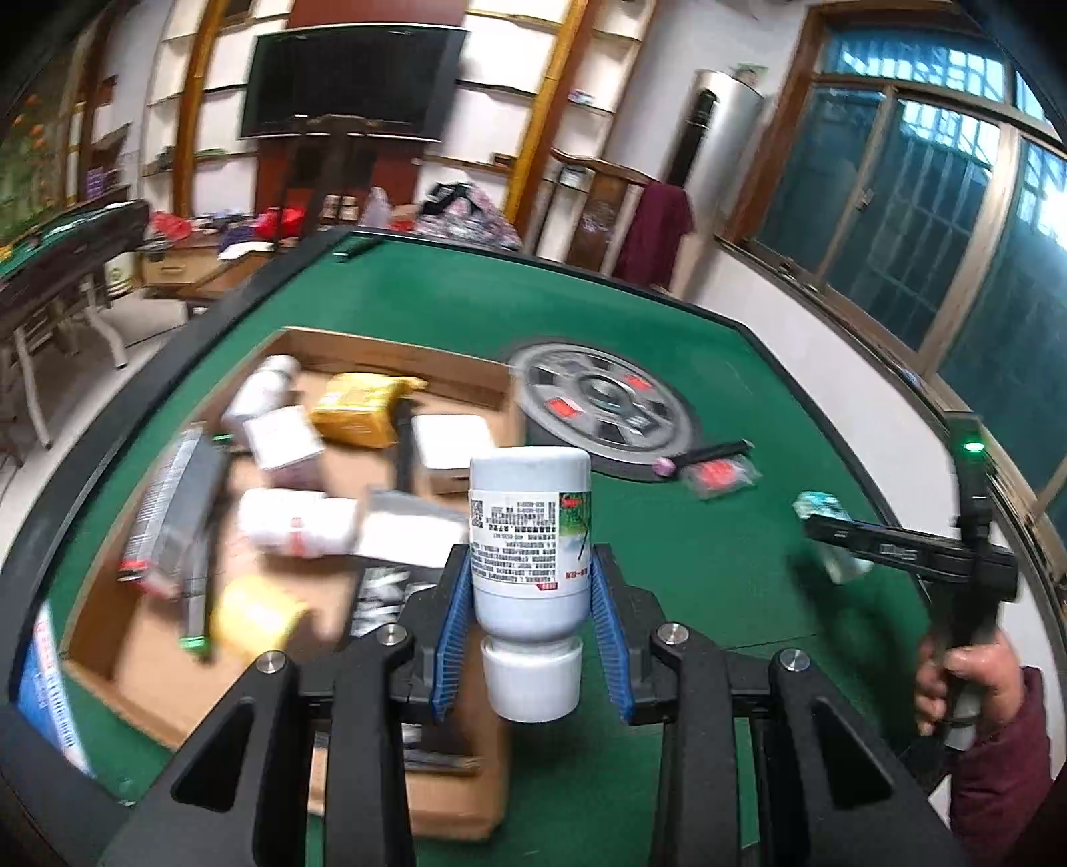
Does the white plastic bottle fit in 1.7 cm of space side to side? no
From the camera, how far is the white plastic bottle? 9.6 cm
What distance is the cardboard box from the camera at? 30.8 cm
